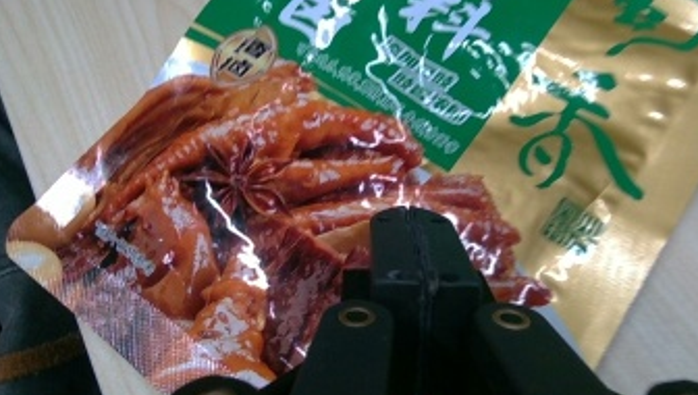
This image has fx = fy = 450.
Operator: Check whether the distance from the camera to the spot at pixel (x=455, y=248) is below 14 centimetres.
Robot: yep
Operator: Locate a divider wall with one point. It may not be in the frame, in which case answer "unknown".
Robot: unknown
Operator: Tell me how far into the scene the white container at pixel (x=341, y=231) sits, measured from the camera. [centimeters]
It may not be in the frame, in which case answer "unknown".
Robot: unknown
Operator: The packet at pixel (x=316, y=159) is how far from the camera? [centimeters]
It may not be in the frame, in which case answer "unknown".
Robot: 13.1
